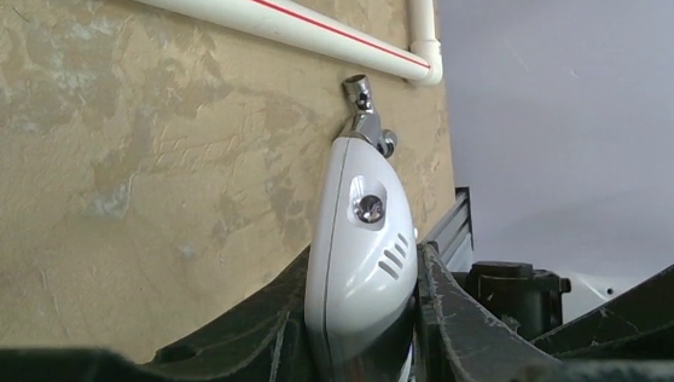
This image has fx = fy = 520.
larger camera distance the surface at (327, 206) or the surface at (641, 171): the surface at (641, 171)
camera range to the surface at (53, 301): 0.20 m
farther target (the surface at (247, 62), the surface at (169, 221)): the surface at (247, 62)
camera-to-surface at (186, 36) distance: 0.26 m
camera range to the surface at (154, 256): 0.24 m
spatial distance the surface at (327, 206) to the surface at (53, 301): 0.14 m
